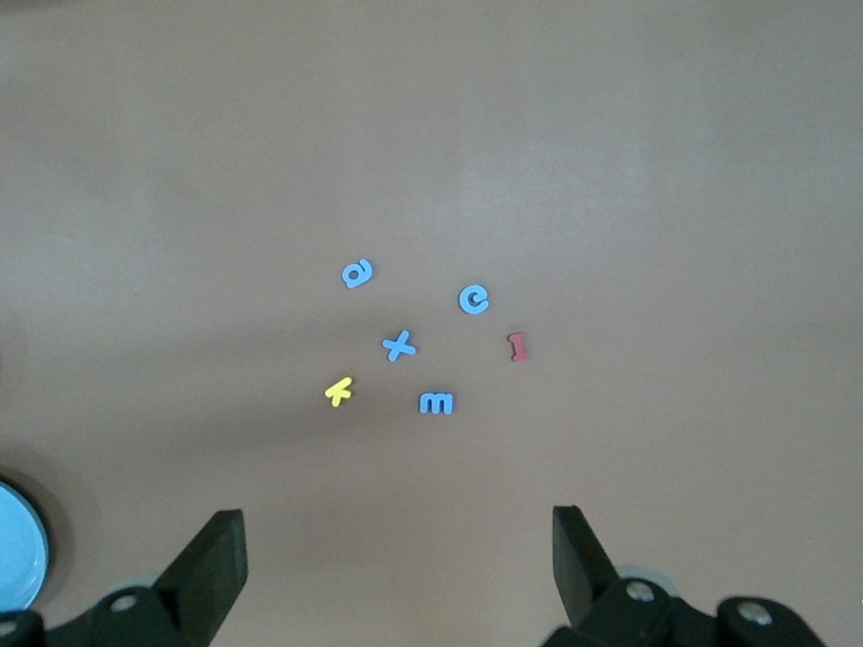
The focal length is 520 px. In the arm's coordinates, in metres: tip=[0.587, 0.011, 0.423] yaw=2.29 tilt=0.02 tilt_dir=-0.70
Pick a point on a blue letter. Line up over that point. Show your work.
Blue letter: pixel (433, 403)
Where the gripper would land: (430, 333)
Error right in the picture ≈ 0.003 m
Error up in the picture ≈ -0.081 m
Picture right, in the arm's axes = (cos(yaw), sin(yaw)) = (cos(2.29), sin(2.29)) = (-0.659, 0.752)
Picture up, in the arm's axes = (-sin(yaw), cos(yaw)) = (-0.752, -0.659)
Move = error right × picture right + error up × picture up = 0.003 × (-0.659, 0.752) + (-0.081) × (-0.752, -0.659) = (0.059, 0.056) m
Goal = tip + move = (0.587, 0.011) + (0.059, 0.056) = (0.646, 0.067) m
Length of the move = √(0.059² + 0.056²) = 0.081 m
Lined up before the move (within 0.02 m)? 0.081 ≥ 0.02, so no
